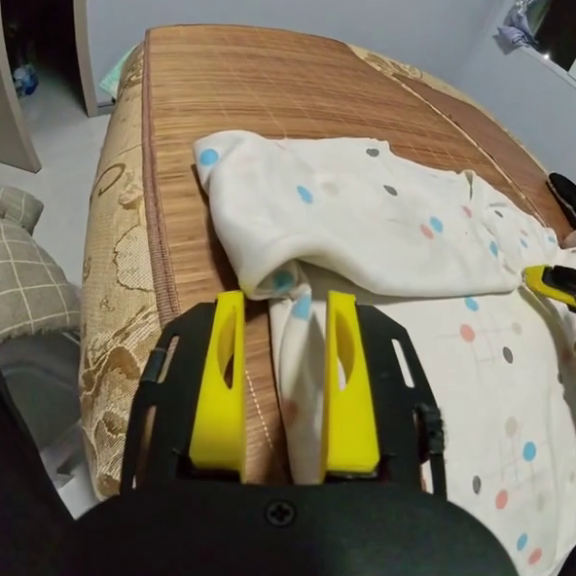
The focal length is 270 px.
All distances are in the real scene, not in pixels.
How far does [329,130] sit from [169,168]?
0.340 metres

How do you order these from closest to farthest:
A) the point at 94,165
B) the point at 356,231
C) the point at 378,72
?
the point at 356,231
the point at 378,72
the point at 94,165

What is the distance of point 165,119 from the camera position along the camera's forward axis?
0.414 meters

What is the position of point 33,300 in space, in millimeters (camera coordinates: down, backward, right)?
(13, -285, -357)

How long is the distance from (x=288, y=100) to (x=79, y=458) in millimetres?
1174

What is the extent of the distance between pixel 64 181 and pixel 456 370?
1.972m

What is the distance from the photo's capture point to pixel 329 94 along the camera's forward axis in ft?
2.158

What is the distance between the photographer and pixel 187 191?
331mm

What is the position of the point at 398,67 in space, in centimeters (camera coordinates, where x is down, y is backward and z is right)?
(-128.4, -123.3, 64.8)

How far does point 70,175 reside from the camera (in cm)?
128.9

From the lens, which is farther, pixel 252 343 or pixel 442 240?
pixel 442 240

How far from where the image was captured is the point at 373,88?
82.1 centimetres

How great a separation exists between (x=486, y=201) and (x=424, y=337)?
47.2 cm

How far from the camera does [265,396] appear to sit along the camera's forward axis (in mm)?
230

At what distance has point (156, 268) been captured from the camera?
0.265 metres

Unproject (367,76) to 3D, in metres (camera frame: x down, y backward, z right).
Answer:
(-0.866, -0.912, 0.328)

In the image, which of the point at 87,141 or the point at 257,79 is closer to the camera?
the point at 257,79

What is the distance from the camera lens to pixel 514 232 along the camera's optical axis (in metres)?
0.508

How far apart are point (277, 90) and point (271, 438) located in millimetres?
733

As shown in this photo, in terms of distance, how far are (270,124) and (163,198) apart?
0.282m

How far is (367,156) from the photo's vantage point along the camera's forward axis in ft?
1.573

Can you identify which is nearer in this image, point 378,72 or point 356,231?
point 356,231

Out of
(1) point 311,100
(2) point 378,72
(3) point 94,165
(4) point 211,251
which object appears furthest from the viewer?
(3) point 94,165
